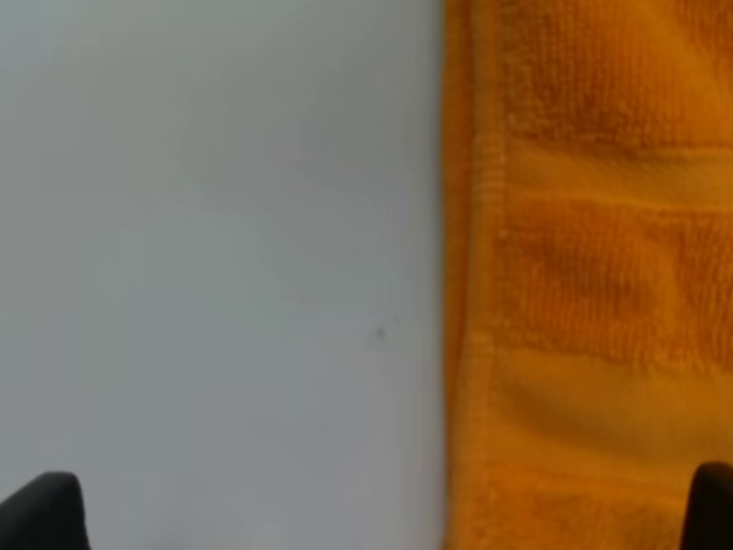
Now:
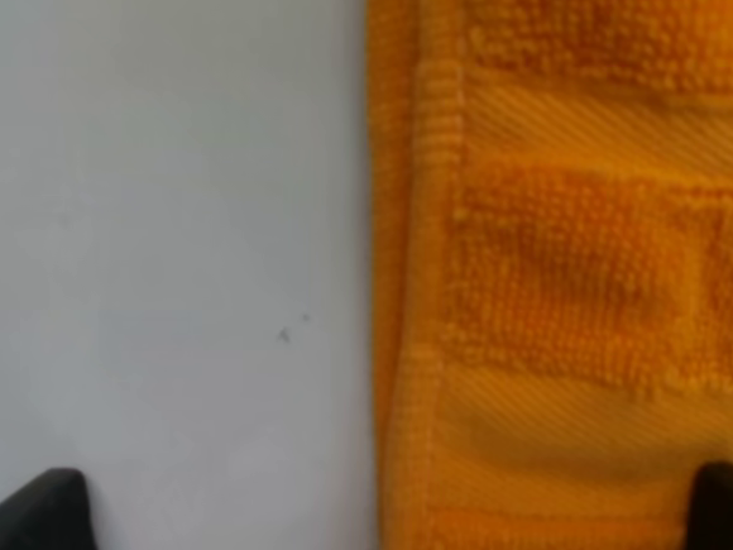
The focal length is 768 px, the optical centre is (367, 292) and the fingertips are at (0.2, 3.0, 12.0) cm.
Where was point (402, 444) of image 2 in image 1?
[464, 410]
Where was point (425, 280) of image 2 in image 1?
[479, 283]
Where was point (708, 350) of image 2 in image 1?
[691, 339]
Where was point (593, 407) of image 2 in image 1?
[603, 378]
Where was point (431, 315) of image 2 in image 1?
[484, 308]
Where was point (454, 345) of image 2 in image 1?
[501, 330]
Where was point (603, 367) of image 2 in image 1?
[608, 345]
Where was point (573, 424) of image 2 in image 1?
[589, 391]
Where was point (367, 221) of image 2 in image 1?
[439, 246]
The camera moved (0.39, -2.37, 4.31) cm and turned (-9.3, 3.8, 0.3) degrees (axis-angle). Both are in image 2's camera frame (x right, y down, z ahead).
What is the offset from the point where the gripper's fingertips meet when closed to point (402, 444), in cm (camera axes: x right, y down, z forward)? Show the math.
Match in image 1: (464, 410)
Lens distortion: small
Corrected for the turn = (464, 410) rotated by (9.3, -3.8, -0.3) degrees = (412, 284)
Disparity in y = 284 - 444 = -160 px
Pixels from centre = 284 - 292 = -8 px
Depth = (focal length × move down - pixels from centre × move ahead) / disparity = (768 × (-2.37) - (-8) × 4.31) / (-160) = (-1820.16 - (-34.48)) / (-160) = -1785.68 / (-160) = 11.2 cm
Right of the camera = (x - centre x) × depth / focal length = (402 - 367) × 11.2 / 768 = 0.5 cm
Down from the camera = (y - centre y) × depth / focal length = (444 - 292) × 11.2 / 768 = 2.2 cm
Offset = (right, down, depth) - fingertips = (0.5, 2.2, 11.2) - (0.2, 3.0, 12.0) = (0.3, -0.8, -0.8) cm
Would closing now pinch that exact spot? maybe
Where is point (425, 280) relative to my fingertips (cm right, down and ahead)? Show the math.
Match in image 1: (479, 283)
Lens distortion: small
Corrected for the turn = (479, 283) rotated by (9.3, -3.8, -0.3) degrees = (428, 157)
Disparity in y = 157 - 280 = -123 px
Pixels from centre = 157 - 292 = -135 px
Depth = (focal length × move down - pixels from centre × move ahead) / disparity = (768 × (-2.37) - (-135) × 4.31) / (-123) = (-1820.16 - (-581.85)) / (-123) = -1238.31 / (-123) = 10.1 cm
Right of the camera = (x - centre x) × depth / focal length = (425 - 367) × 10.1 / 768 = 0.8 cm
Down from the camera = (y - centre y) × depth / focal length = (280 - 292) × 10.1 / 768 = -0.2 cm
Offset = (right, down, depth) - fingertips = (0.8, -0.2, 10.1) - (0.2, 3.0, 12.0) = (0.6, -3.2, -1.9) cm
Would closing now pinch that exact spot? no
